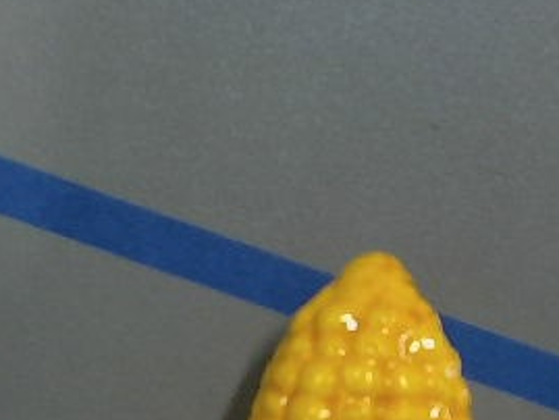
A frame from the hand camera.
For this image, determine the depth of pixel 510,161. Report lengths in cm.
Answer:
17.8 centimetres or so.
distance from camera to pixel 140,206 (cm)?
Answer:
17.1 centimetres from the camera.
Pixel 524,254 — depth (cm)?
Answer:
About 17.9 centimetres.
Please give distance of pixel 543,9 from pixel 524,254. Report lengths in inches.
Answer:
roughly 1.7 inches
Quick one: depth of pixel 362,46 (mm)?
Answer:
I'd say 175 millimetres.
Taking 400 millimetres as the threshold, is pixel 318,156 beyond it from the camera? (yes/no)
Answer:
no
